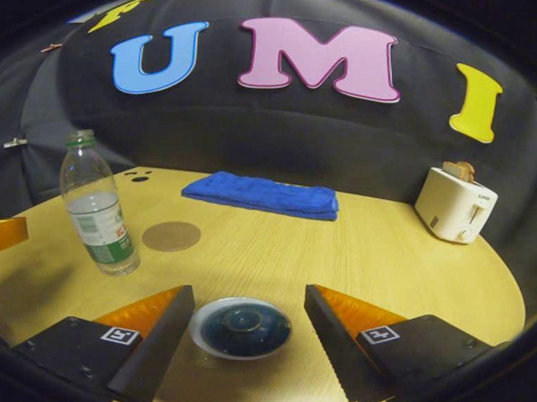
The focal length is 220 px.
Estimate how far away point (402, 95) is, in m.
0.39
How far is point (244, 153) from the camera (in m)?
0.61
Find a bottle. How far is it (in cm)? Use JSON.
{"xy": [88, 188], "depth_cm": 19.0}
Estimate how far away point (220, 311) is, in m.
0.19
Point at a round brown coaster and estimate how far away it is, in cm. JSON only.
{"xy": [169, 237], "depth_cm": 38.0}
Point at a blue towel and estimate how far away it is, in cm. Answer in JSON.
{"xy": [252, 193], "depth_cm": 52.3}
